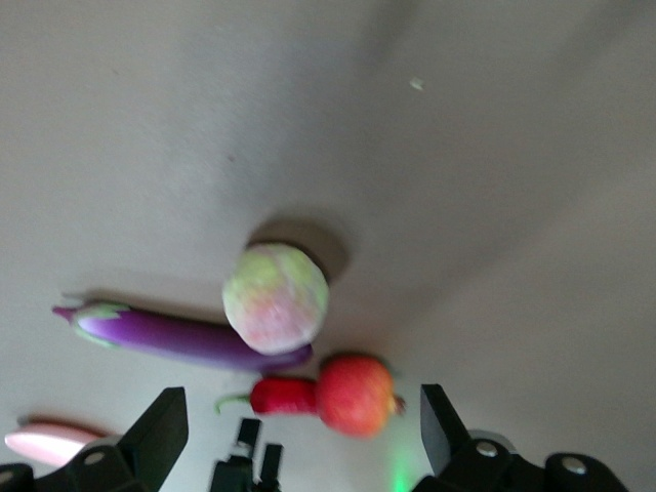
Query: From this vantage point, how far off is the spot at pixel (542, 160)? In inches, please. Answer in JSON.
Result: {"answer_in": 8.9}
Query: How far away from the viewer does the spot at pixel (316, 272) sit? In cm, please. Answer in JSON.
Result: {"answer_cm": 30.2}
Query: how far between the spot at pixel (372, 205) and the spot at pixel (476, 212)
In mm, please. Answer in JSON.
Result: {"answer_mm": 68}
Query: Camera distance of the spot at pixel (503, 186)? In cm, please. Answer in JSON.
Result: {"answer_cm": 24.2}
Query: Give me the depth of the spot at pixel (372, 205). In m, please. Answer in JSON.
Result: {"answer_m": 0.264}
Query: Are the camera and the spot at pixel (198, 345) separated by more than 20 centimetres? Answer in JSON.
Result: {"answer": true}
